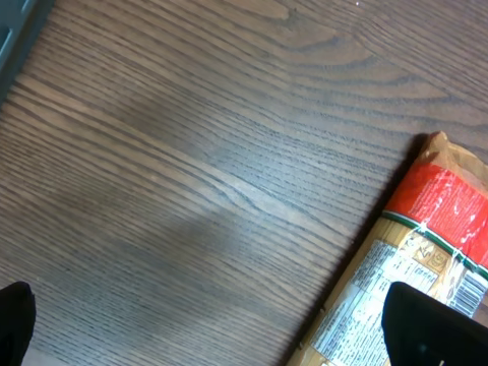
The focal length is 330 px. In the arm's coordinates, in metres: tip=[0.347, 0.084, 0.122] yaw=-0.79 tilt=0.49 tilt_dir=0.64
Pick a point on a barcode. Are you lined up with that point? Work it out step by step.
Barcode: at (472, 289)
Where the gripper would land: (187, 238)
Offset right in the image ≈ 0.180 m
Offset up in the image ≈ -0.029 m
Image right, in the arm's axes = (cos(yaw), sin(yaw)) = (cos(-0.79), sin(-0.79)) = (0.704, -0.710)
Image up, in the arm's axes = (-sin(yaw), cos(yaw)) = (0.710, 0.704)
Move = offset right × image right + offset up × image up = 0.180 × (0.704, -0.710) + (-0.029) × (0.710, 0.704) = (0.106, -0.148) m
New position = tip + move = (0.347, 0.084) + (0.106, -0.148) = (0.453, -0.064) m
Distance to move = √(0.106² + (-0.148)²) = 0.182 m
Lined up (within 0.02 m)? 0.182 ≥ 0.02, so no
